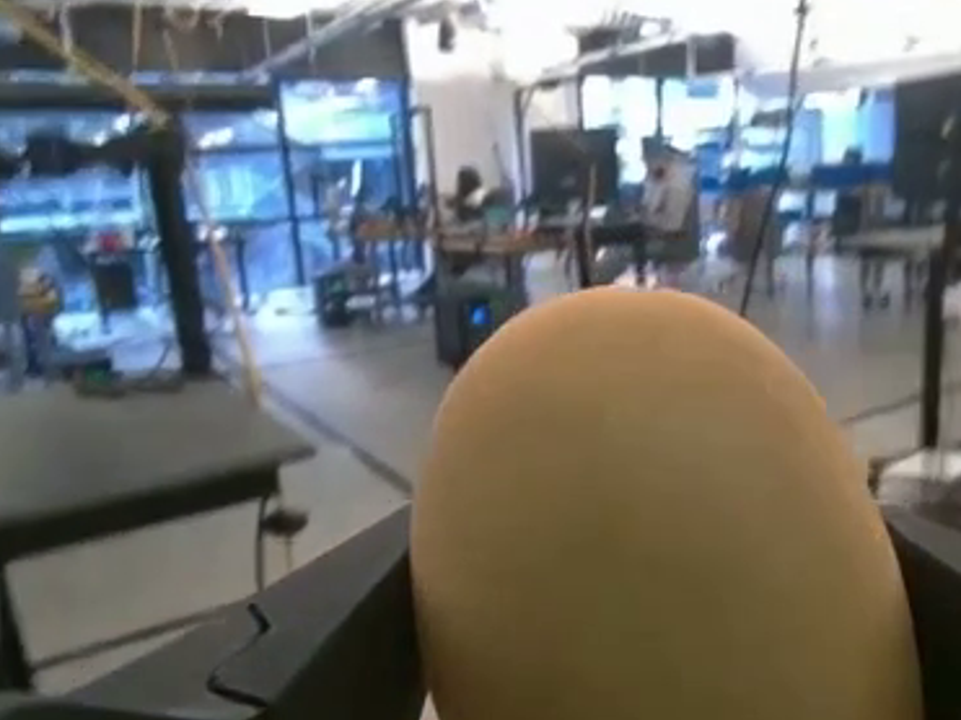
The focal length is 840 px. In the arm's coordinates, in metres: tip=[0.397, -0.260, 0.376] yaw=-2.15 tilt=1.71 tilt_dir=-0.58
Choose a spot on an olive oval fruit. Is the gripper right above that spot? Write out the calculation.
Olive oval fruit: pixel (664, 568)
Where the gripper would land: (671, 533)
Offset right in the picture ≈ -0.003 m
Offset up in the picture ≈ -0.028 m
Picture right, in the arm's axes = (cos(yaw), sin(yaw)) = (cos(-2.15), sin(-2.15)) = (-0.547, -0.837)
Picture up, in the arm's axes = (-sin(yaw), cos(yaw)) = (0.837, -0.547)
Move = offset right · picture right + offset up · picture up = -0.003 · (-0.547, -0.837) + (-0.028) · (0.837, -0.547) = (-0.022, 0.018) m
Target = tip + move = (0.397, -0.260) + (-0.022, 0.018) = (0.375, -0.242) m
Distance to move = √((-0.022)² + 0.018²) = 0.028 m
Lined up (within 0.02 m)? 0.028 ≥ 0.02, so no
